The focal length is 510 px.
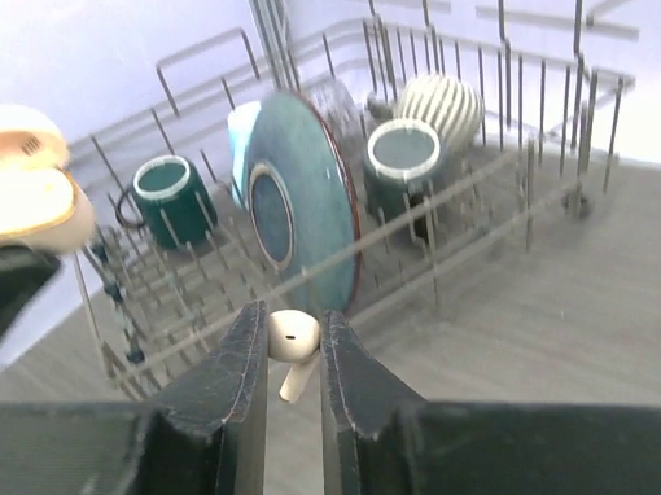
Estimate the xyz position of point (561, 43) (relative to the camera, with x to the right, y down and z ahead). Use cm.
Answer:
(28.1, -24.8, 63.6)

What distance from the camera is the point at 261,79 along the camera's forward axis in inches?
34.29

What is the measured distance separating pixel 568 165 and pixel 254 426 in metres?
0.649

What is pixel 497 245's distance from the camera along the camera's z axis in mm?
565

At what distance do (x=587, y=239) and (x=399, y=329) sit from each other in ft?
0.739

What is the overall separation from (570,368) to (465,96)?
1.022 ft

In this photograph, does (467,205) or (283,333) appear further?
(467,205)

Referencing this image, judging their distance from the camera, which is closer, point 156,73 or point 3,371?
point 3,371

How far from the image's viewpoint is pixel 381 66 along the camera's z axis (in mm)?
778

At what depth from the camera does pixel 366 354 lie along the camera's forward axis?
10.7 cm

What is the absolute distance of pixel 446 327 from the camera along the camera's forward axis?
497mm

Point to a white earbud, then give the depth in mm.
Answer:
(292, 338), 141 mm

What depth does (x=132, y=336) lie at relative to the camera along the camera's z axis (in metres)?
0.485

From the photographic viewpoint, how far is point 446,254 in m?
0.561

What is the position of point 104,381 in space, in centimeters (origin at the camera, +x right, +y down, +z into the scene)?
(-24.6, 14.6, 53.3)

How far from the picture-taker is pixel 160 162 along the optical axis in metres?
0.610

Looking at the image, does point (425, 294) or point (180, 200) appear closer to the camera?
point (425, 294)

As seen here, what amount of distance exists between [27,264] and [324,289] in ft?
0.830
